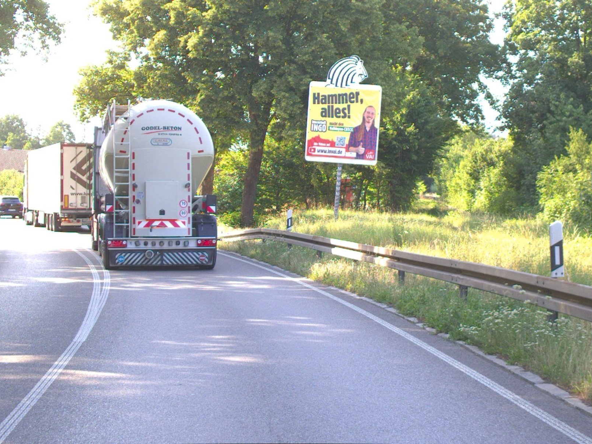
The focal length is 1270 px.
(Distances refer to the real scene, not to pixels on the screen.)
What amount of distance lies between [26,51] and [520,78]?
42306mm

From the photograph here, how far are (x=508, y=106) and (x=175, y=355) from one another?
66.8 meters

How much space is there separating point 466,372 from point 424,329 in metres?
3.95

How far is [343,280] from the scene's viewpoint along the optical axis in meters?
23.6

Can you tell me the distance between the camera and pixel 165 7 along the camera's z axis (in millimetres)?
46932

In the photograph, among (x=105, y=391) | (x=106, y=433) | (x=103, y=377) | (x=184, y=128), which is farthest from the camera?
(x=184, y=128)

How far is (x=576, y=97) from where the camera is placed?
6638 cm

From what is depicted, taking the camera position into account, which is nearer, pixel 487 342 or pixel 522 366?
pixel 522 366

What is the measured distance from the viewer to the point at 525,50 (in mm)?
75193

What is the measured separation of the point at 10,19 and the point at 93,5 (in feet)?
45.0

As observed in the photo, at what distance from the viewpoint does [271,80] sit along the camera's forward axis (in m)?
44.8

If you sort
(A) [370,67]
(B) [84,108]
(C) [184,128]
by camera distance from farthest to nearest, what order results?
(B) [84,108] → (A) [370,67] → (C) [184,128]

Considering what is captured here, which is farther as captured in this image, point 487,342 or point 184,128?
point 184,128

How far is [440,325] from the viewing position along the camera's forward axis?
1527 cm

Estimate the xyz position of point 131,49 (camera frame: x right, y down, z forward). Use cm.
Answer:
(-622, -645, 4766)

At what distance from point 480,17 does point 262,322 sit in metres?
61.5

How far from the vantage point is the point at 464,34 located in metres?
73.7

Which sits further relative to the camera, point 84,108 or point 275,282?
point 84,108

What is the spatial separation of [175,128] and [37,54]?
674 inches

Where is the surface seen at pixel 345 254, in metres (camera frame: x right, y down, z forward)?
(1.10, 0.71, 27.99)

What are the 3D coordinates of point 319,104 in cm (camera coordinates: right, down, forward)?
(83, -418, 4554)

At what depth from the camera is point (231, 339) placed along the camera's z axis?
46.3 feet

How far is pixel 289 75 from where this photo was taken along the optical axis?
149 ft
